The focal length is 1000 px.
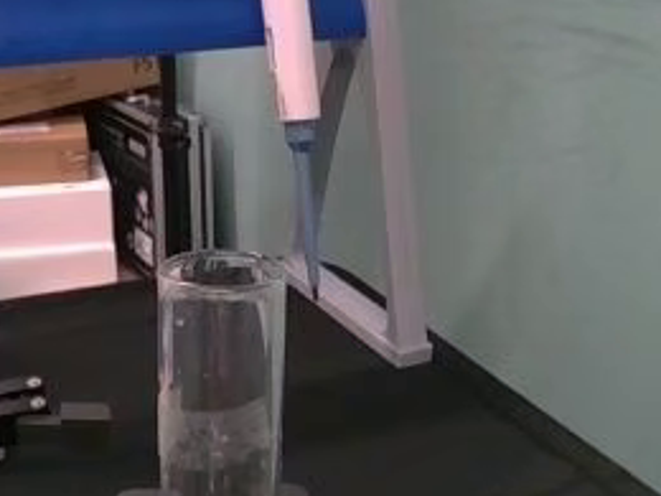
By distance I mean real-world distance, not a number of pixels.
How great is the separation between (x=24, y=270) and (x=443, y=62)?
35.62 inches

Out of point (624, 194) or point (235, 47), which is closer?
point (235, 47)

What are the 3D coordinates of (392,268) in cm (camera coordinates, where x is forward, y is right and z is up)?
(66.0, 3.8, -1.2)

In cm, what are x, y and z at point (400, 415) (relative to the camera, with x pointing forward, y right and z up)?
(60.8, 3.8, -9.7)

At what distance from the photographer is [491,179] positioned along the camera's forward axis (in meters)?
1.096

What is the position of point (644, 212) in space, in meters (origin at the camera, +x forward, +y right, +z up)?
(0.918, 0.265, 0.033)

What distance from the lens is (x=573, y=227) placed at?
3.279 ft

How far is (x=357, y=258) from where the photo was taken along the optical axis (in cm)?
136.2

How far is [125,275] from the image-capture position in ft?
5.932

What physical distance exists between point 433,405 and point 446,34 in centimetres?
59.6

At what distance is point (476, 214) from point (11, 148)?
3.051 feet

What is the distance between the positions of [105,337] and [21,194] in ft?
3.490

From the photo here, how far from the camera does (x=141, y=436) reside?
57.1 cm

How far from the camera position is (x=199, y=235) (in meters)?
1.815

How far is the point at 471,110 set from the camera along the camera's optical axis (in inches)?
43.48

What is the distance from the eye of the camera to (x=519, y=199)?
1.060 m

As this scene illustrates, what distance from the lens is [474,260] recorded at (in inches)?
45.33

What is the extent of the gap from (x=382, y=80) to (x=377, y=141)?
0.039 metres

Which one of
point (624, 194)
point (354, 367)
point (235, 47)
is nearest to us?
point (235, 47)

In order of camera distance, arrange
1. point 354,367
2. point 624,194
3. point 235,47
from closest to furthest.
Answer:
1. point 235,47
2. point 354,367
3. point 624,194

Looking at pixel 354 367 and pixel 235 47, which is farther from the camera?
pixel 354 367

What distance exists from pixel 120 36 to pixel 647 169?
1.711 feet
